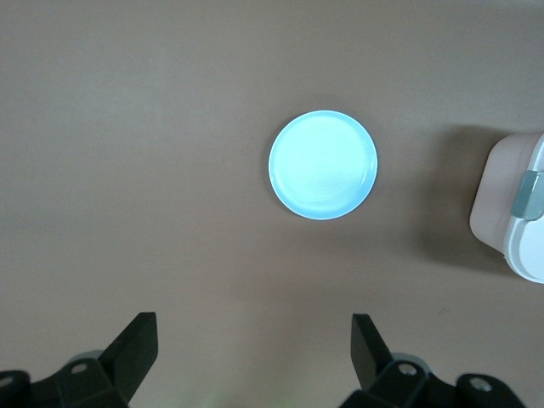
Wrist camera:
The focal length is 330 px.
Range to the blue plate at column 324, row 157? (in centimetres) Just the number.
57.2
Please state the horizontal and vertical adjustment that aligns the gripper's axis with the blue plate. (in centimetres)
right: 9.6, then up: 11.3
